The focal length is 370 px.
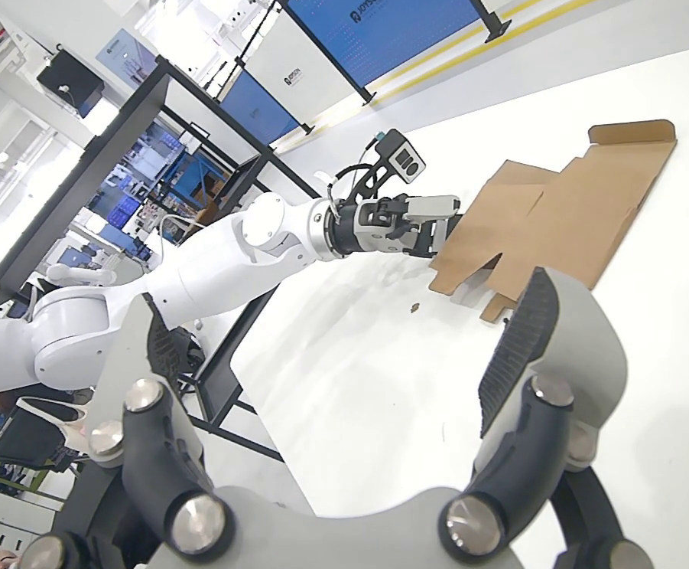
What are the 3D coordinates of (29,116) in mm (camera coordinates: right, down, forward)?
(-3776, -1979, 4236)

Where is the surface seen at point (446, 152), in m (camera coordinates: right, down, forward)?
(0.160, -0.201, 0.562)

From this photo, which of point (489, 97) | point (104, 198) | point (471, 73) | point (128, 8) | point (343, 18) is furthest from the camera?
point (128, 8)

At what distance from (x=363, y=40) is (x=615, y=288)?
2.363 meters

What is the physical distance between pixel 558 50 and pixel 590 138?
4.316 ft

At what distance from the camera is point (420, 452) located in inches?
13.29

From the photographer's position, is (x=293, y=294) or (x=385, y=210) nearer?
(x=385, y=210)

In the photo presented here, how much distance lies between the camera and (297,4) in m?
2.139

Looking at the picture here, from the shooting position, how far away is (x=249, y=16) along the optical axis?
160.44 inches

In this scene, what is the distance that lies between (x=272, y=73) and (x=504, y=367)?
11.133ft

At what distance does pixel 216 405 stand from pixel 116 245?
110.61 inches

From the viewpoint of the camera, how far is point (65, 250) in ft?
10.422

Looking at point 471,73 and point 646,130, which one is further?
point 471,73

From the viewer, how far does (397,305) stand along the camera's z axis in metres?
0.469

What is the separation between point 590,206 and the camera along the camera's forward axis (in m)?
0.311

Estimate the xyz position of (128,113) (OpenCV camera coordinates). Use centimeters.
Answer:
(-51.7, -39.9, 85.7)

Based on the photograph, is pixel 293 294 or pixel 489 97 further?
pixel 489 97

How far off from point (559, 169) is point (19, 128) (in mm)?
5905

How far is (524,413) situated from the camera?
0.072m

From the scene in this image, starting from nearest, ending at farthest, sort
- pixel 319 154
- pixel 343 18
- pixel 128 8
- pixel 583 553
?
pixel 583 553 < pixel 343 18 < pixel 319 154 < pixel 128 8

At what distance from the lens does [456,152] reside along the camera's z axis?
1.780ft

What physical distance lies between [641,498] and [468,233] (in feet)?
0.833

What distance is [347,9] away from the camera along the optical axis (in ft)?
6.543
